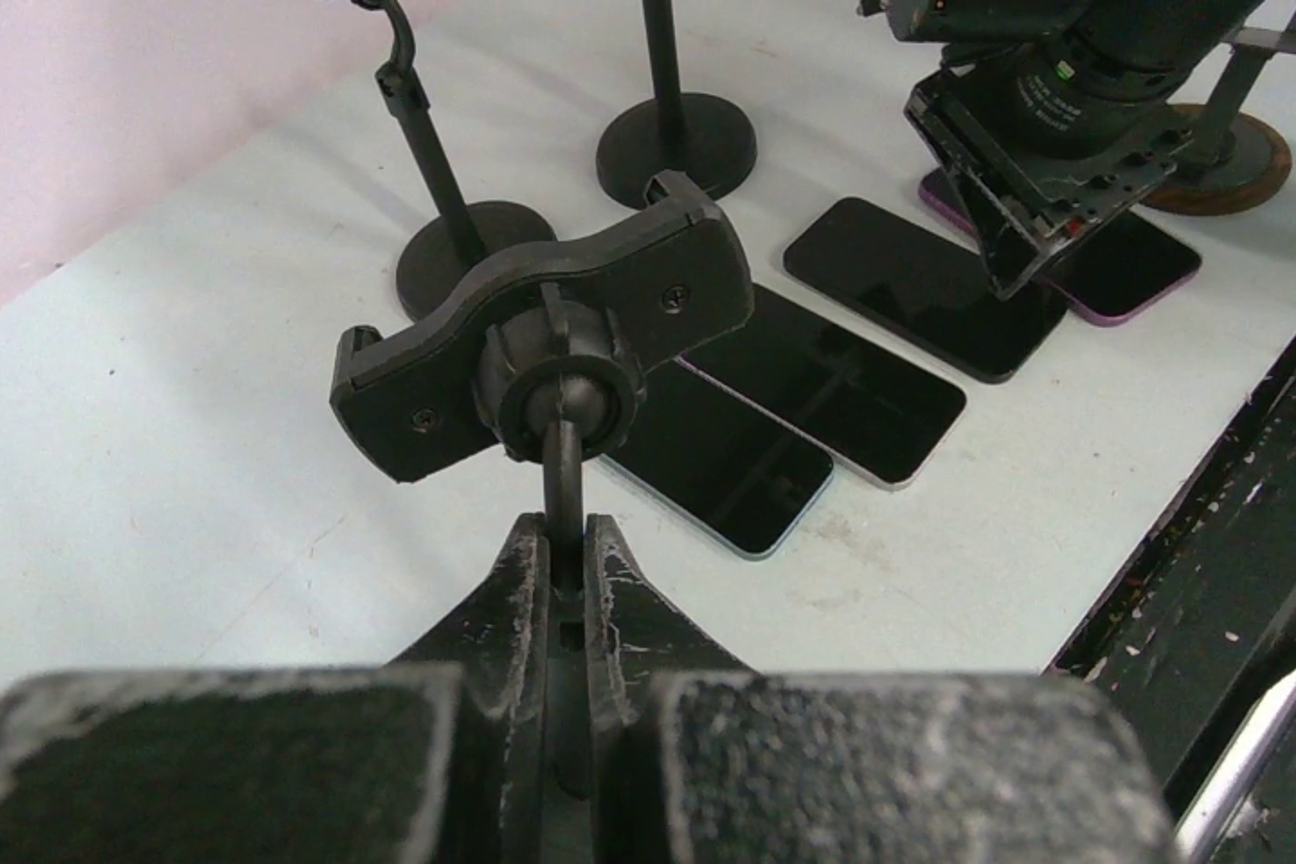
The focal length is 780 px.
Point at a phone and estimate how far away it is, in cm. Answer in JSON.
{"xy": [868, 260], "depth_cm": 45.4}
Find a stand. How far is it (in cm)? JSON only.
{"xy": [683, 134], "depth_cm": 53.4}
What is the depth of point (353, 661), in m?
0.39
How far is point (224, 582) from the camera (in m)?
0.43
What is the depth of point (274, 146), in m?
0.66
